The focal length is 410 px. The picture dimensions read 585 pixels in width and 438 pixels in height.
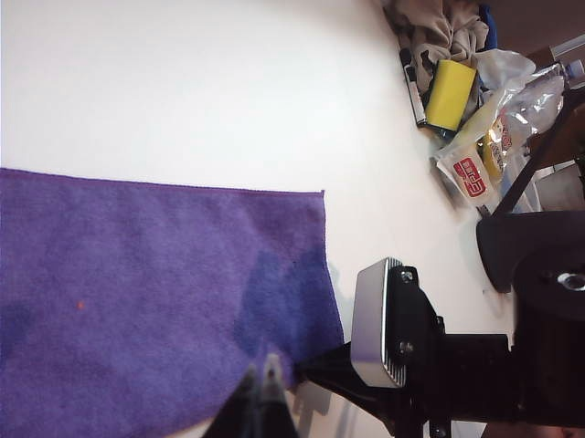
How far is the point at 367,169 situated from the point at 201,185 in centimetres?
26.3

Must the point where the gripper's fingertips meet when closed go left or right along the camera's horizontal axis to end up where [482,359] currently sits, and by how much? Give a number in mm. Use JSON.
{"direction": "right", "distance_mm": 124}

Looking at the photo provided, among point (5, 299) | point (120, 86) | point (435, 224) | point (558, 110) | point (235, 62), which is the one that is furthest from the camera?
point (558, 110)

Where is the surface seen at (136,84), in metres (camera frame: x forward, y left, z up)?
(0.289, 0.113, 0.094)

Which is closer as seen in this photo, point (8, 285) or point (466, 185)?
point (8, 285)

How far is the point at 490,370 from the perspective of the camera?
0.258 m

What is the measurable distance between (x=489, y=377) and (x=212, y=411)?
17.3 cm

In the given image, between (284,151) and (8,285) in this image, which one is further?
(284,151)

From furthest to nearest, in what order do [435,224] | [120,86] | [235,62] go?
[435,224] > [235,62] > [120,86]

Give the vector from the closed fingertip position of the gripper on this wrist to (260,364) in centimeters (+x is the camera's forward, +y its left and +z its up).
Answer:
(20.8, 1.9, -6.8)

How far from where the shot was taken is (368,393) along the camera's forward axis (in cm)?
28.5

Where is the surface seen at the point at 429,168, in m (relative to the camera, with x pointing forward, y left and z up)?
(0.674, -0.209, 0.084)

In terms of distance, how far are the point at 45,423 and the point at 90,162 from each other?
0.141 meters

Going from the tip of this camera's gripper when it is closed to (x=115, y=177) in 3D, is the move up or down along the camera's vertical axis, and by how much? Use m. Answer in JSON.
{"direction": "up", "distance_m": 0.064}

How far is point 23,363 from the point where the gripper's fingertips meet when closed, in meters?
0.159

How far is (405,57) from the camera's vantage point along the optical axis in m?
0.701

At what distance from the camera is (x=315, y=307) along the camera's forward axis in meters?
0.357

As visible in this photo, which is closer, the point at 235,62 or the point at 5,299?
the point at 5,299

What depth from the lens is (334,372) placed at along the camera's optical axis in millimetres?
300

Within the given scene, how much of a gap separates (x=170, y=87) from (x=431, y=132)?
1.731 ft

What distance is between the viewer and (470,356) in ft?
0.877

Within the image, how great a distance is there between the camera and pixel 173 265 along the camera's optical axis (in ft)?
0.890

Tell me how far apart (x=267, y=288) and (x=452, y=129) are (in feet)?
1.710

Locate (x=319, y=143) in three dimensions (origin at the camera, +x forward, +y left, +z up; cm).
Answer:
(44.6, -2.1, 8.2)

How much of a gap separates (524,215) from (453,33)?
13.52 inches

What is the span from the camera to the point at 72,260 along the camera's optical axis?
0.226 metres

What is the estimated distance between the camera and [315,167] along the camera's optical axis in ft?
1.409
